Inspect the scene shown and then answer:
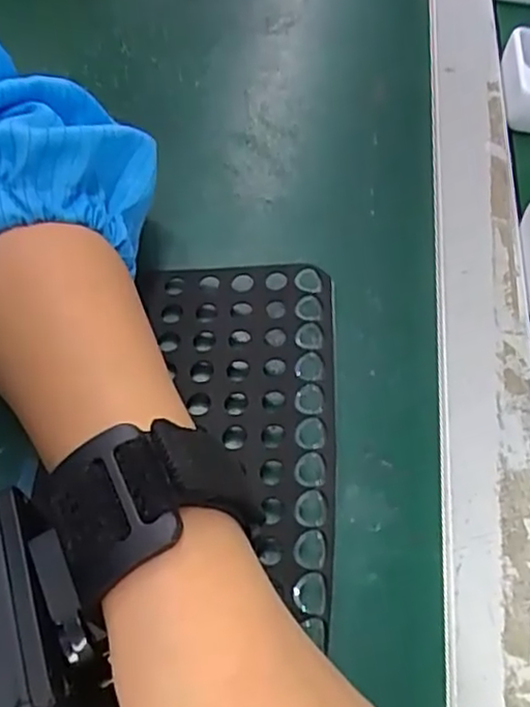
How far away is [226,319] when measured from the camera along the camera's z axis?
0.28 m

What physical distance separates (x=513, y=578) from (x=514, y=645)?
2.2 cm

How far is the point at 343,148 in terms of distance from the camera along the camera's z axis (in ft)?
1.12

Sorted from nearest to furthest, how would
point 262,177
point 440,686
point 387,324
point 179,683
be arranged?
1. point 179,683
2. point 440,686
3. point 387,324
4. point 262,177

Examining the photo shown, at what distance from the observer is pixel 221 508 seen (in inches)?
6.59

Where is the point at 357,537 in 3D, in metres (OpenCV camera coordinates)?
(0.033, 0.065, 0.237)

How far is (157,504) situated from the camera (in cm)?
15.5

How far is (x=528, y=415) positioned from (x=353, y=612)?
0.346ft

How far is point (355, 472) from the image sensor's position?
24.9 centimetres

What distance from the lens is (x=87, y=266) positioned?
208 mm

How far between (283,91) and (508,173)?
12.7 cm

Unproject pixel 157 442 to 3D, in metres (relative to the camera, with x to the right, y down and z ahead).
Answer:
(-0.025, 0.021, 0.161)

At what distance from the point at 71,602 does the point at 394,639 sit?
0.11 metres

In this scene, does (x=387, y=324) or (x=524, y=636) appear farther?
(x=387, y=324)

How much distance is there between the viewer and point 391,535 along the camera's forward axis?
24.0 cm

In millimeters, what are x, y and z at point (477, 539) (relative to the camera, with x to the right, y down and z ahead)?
(76, 66, 238)

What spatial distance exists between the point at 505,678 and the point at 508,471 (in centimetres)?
7.2

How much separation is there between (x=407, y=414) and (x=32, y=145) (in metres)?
0.16

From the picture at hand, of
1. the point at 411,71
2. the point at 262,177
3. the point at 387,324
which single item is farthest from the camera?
the point at 411,71

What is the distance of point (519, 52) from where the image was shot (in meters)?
0.37

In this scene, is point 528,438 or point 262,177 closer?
point 528,438

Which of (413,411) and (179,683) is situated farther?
(413,411)

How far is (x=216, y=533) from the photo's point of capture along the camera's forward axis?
16.4 centimetres
